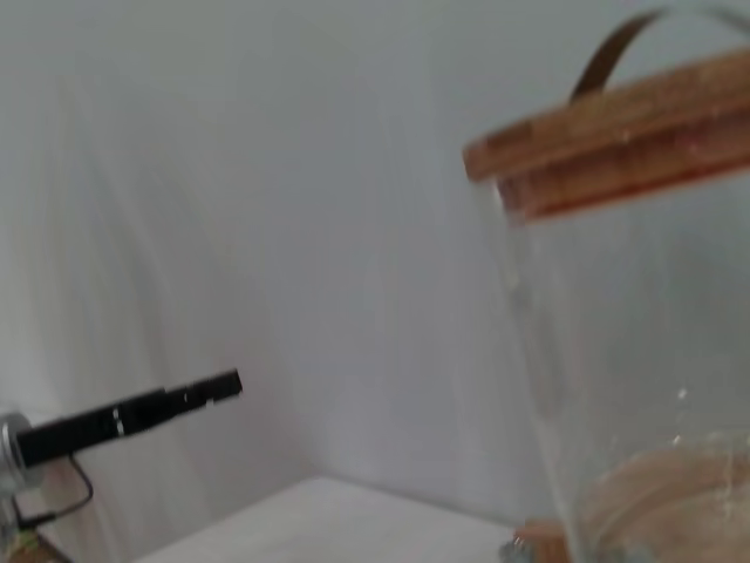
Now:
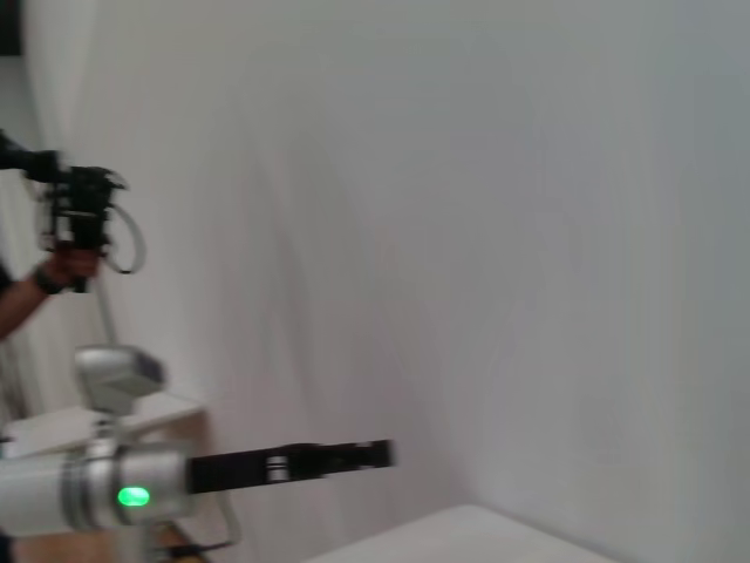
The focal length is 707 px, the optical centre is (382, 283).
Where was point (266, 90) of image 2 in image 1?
[93, 89]
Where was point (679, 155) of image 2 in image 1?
[463, 136]
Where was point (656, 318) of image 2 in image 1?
[462, 286]
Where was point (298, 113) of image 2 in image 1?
[126, 110]
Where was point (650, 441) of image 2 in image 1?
[469, 398]
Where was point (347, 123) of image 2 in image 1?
[175, 119]
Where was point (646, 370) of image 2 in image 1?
[459, 334]
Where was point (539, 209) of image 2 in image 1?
[357, 193]
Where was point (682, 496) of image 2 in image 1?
[499, 444]
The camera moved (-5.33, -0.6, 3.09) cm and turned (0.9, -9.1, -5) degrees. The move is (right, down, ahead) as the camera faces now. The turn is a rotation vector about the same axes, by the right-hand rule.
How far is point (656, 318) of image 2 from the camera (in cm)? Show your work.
Same point in image 1: (462, 286)
Lens distortion: small
Corrected for the turn = (462, 286) rotated by (-0.9, 9.1, 5) degrees = (578, 310)
Parallax in x = 578 - 656 = -78 px
Pixels from centre = 578 - 382 = 196 px
Depth = (focal length × move right - pixels from centre × move ahead) / parallax = (707 × (-5.33) - 196 × 3.09) / (-78) = (-3768.31 - 605.64) / (-78) = -4373.95 / (-78) = 56.1 cm
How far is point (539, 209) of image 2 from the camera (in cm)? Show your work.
Same point in image 1: (357, 193)
Lens distortion: small
Corrected for the turn = (357, 193) rotated by (-0.9, 9.1, 5) degrees = (477, 207)
Parallax in x = 477 - 539 = -62 px
Pixels from centre = 477 - 382 = 95 px
Depth = (focal length × move right - pixels from centre × move ahead) / parallax = (707 × (-5.33) - 95 × 3.09) / (-62) = (-3768.31 - 293.55) / (-62) = -4061.86 / (-62) = 65.5 cm
